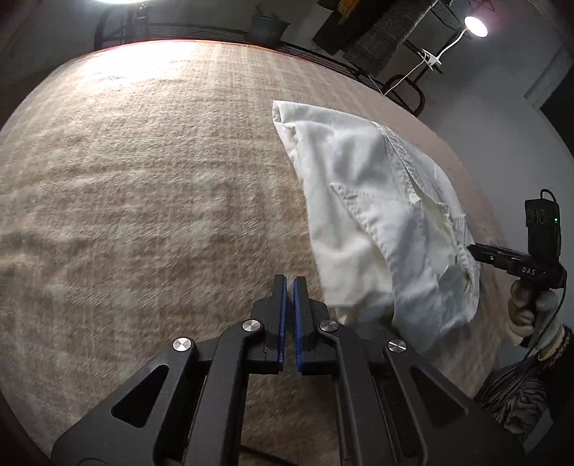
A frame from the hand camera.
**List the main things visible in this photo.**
Table with woven-looking top, white garment, black gripper jaws, handheld black device, gloved hand, lamp

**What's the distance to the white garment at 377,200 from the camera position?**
15.4 cm

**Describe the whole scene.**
A pale garment lies loosely folded on a table with a brownish, woven-looking surface, with black gripper jaws in the foreground. At the right, a gloved hand holds a black device whose tip is at the edge of the cloth. Behind the table are a lit lamp, dark fabric and a grey floor.

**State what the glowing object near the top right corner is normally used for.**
Lighting up an area

